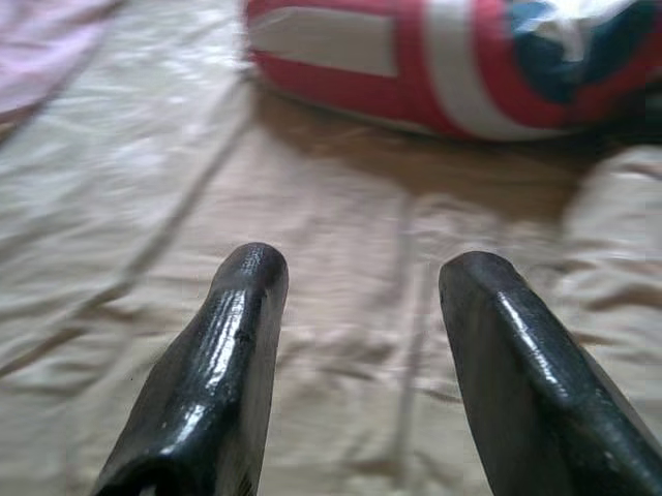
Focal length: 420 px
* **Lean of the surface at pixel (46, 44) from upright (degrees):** 64 degrees
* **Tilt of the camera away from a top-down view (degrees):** 42 degrees
